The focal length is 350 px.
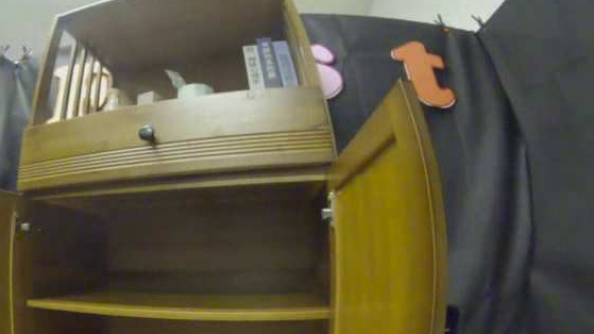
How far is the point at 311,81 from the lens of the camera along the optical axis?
0.602 metres

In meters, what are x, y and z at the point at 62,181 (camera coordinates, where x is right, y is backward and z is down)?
(-0.396, -0.480, 0.016)

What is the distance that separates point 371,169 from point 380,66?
88.9 cm

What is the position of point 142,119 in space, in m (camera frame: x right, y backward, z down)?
(-0.252, -0.528, -0.098)

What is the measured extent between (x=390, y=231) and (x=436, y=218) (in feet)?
0.259

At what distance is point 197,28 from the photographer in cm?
90.3

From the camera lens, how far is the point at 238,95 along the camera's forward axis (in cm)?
55.0

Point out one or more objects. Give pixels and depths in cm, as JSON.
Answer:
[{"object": "shoe cabinet", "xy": [180, 142], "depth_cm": 51.5}]

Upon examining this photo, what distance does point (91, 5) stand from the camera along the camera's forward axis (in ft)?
2.334

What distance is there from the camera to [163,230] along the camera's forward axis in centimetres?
80.9

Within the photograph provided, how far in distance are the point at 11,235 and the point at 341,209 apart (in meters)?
0.571

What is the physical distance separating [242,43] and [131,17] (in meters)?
0.343

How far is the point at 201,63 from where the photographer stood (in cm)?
104.6

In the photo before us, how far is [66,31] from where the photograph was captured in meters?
0.767

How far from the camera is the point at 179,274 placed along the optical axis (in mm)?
779

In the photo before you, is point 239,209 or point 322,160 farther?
point 239,209

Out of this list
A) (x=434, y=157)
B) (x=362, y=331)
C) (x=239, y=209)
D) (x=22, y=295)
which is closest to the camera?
(x=434, y=157)

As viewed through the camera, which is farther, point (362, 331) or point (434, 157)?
point (362, 331)
